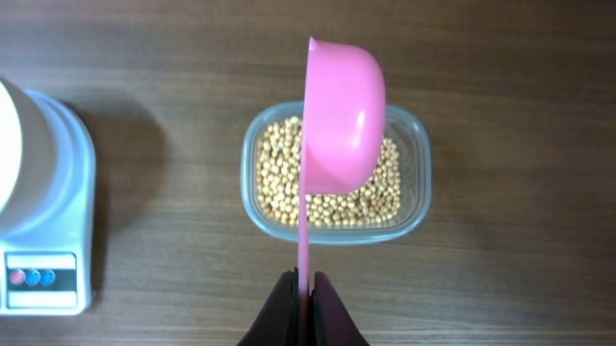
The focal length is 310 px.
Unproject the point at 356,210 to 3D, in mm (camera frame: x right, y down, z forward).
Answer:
(48, 35, 287)

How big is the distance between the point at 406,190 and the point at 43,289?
1.181 ft

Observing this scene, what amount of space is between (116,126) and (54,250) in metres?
0.136

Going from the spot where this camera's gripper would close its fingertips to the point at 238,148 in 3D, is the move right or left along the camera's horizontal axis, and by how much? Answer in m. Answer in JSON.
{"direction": "left", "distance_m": 0.071}

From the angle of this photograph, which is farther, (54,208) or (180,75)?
(180,75)

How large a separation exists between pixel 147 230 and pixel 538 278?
420 millimetres

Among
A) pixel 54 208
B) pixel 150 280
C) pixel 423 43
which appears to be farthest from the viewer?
pixel 423 43

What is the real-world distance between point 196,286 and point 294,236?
0.448 ft

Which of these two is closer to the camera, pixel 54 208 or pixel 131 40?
pixel 54 208

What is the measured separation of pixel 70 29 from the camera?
339mm

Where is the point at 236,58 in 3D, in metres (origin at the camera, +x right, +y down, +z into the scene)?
(-0.075, -0.126, 0.342)

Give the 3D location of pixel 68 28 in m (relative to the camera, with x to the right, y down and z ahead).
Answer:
(-0.259, -0.158, 0.339)

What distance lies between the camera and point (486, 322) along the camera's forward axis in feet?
1.076

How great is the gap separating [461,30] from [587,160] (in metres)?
0.204

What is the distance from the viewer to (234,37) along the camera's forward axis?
344 millimetres

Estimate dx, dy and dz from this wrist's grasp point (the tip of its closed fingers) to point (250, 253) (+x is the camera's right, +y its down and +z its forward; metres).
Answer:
(-0.056, 0.050, 0.231)

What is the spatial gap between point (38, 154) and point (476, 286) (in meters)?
0.428

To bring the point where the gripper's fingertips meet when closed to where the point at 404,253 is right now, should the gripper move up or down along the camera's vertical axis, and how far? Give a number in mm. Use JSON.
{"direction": "down", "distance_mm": 51}

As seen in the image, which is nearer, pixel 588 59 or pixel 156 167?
pixel 156 167

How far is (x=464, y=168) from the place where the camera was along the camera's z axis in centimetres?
34.1

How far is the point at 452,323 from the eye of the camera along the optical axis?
1.072 ft

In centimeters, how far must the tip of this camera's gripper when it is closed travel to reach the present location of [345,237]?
17.0

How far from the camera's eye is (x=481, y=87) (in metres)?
0.350

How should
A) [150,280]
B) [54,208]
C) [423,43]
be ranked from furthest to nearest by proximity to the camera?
1. [423,43]
2. [150,280]
3. [54,208]

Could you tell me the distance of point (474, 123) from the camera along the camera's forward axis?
34.6 centimetres

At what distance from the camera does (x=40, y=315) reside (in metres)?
0.313

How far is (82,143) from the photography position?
12.05 inches
